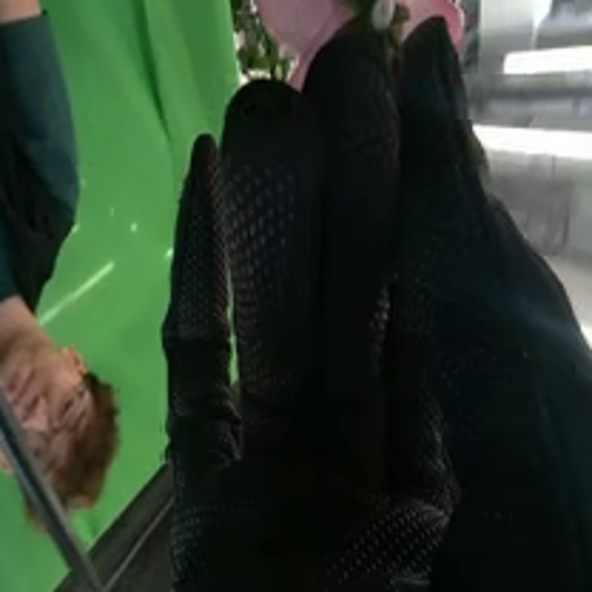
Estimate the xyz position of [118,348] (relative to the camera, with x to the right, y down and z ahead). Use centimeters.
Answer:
(-68.2, 11.4, 124.0)

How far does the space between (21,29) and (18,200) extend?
16.8 centimetres

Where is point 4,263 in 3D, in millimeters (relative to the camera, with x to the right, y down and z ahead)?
(-522, -33, 581)

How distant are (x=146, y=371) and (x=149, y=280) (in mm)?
234

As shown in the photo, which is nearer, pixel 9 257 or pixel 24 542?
pixel 9 257

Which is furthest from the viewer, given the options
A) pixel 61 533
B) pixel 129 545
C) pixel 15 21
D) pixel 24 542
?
pixel 129 545

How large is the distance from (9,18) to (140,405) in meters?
0.98

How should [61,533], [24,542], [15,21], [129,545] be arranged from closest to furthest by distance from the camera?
[61,533] → [15,21] → [24,542] → [129,545]

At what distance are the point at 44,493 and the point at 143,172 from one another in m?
0.98

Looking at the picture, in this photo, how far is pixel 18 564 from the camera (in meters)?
1.16

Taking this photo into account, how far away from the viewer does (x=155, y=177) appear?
1.19 m

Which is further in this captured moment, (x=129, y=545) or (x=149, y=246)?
(x=129, y=545)

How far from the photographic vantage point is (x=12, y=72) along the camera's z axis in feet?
1.84

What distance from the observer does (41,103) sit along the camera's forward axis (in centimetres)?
59.2

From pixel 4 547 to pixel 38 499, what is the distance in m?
1.20

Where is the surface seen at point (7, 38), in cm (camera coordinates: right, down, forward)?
(-48.4, -24.3, 54.8)

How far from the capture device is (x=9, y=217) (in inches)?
23.17

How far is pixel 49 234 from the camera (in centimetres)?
64.2

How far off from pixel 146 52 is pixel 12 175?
612 mm

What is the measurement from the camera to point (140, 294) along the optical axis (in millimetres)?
1244

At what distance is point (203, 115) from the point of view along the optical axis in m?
1.18

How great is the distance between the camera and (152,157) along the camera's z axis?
45.96 inches

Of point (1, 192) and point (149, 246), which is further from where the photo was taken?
point (149, 246)
